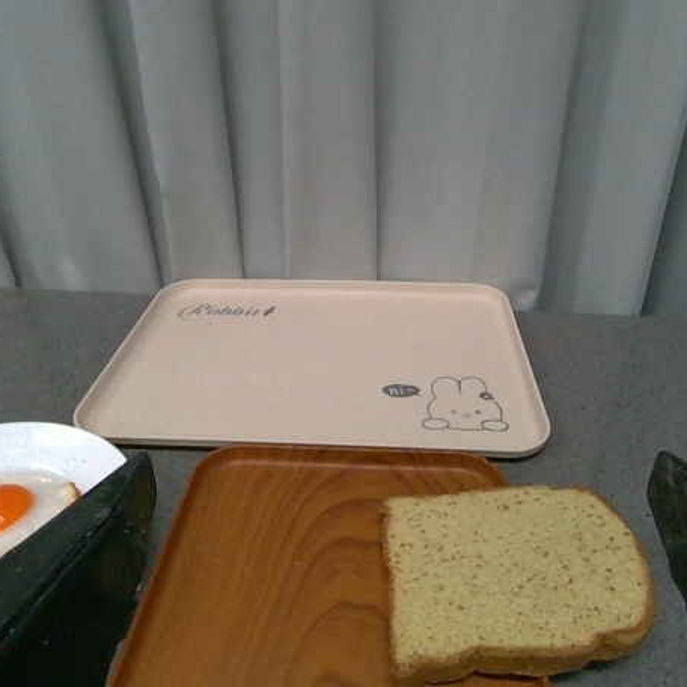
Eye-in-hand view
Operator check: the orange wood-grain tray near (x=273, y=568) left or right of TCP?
That's left.

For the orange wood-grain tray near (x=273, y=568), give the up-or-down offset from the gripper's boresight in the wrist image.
Should be 24.1 cm down.

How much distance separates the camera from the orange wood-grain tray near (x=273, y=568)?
The camera is 36.9 cm from the orange wood-grain tray near (x=273, y=568).

